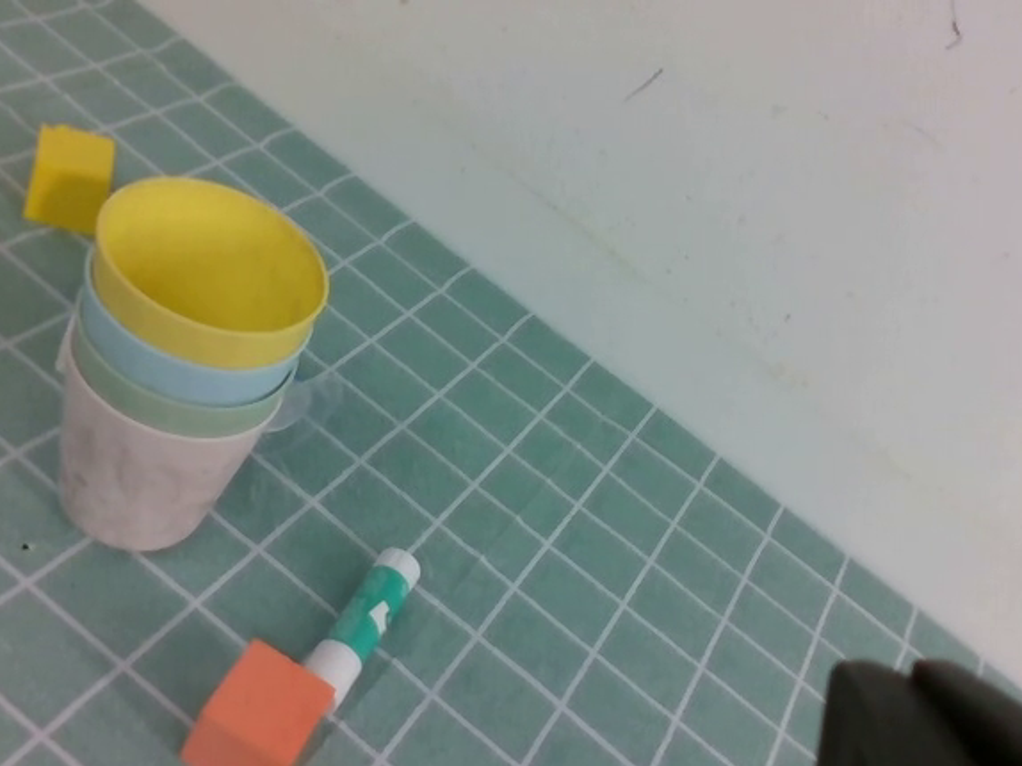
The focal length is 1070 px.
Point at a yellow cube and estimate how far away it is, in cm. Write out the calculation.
Position in the image: (72, 177)
Endpoints: (61, 226), (80, 130)
Apparent size = √((80 - 61)² + (226 - 130)²) = 98 px
Actual size ≈ 4.9 cm
Distance = focal length · actual size / apparent size = 1070 · 4.9 / 98 = 53.5 cm
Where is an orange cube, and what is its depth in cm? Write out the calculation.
Position in the image: (260, 717)
Endpoints: (211, 695), (301, 750)
Apparent size = √((301 - 211)² + (750 - 695)²) = 105 px
Actual size ≈ 3.6 cm
Distance = focal length · actual size / apparent size = 1070 · 3.6 / 105 = 36.7 cm
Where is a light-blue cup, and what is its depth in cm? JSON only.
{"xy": [186, 382], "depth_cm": 34.3}
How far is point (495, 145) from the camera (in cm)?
62.5
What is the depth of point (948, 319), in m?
0.56
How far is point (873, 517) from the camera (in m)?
0.63
